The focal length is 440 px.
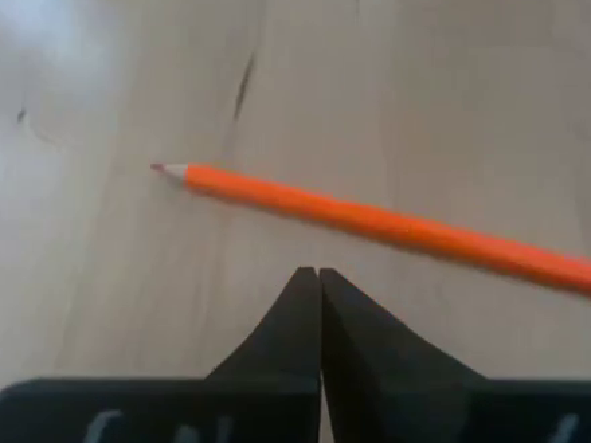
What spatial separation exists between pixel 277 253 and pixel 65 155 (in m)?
0.086

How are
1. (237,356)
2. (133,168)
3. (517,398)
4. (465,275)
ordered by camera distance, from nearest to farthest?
(517,398) → (237,356) → (465,275) → (133,168)

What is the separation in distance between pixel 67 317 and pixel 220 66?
0.314 feet

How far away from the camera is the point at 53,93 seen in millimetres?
162

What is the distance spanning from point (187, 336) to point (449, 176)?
84 millimetres

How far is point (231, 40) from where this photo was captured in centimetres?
15.6

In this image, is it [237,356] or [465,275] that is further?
[465,275]

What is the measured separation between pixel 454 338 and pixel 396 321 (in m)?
0.036

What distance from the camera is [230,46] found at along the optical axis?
155 millimetres

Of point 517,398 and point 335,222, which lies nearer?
point 517,398

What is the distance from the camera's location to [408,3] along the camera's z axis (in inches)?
5.85

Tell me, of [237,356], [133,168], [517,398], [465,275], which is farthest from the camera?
[133,168]

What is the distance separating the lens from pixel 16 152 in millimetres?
154

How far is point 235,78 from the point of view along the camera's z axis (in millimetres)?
149

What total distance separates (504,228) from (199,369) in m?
0.087

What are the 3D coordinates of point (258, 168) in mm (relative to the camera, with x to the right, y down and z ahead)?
(-11, -16, 134)

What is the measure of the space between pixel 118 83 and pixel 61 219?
0.055m

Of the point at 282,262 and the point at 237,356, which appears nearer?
the point at 237,356

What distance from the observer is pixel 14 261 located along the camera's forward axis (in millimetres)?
136

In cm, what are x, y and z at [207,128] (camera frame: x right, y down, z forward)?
(-2.9, -3.1, 14.3)

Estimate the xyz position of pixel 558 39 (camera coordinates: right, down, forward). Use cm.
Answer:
(7.9, -5.5, 13.3)

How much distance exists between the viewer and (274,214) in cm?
12.7

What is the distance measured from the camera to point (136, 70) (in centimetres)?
15.9
